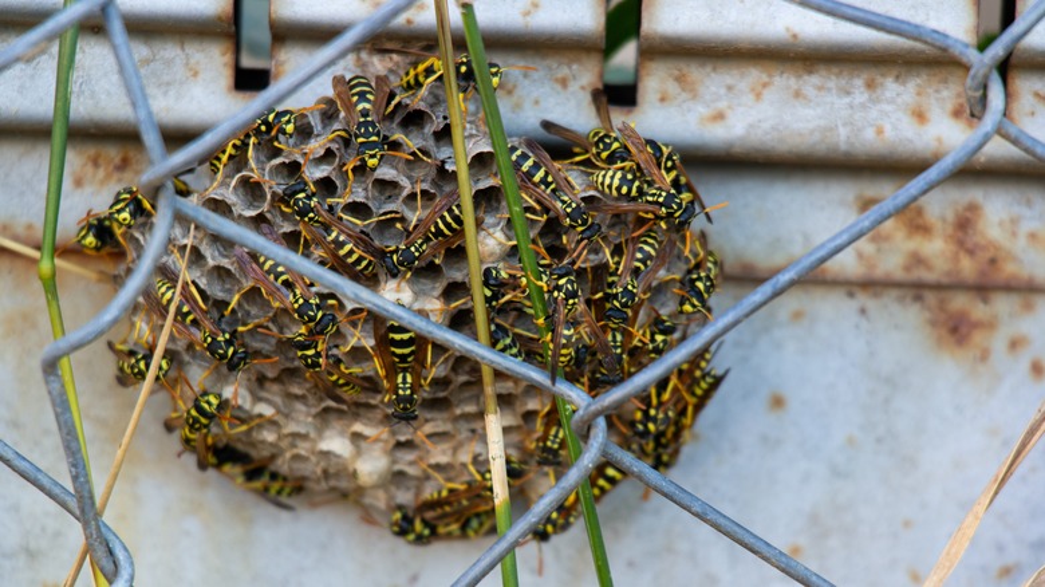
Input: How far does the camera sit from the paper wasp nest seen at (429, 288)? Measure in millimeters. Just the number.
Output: 303
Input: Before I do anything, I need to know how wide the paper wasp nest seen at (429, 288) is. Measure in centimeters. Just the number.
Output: 8.7
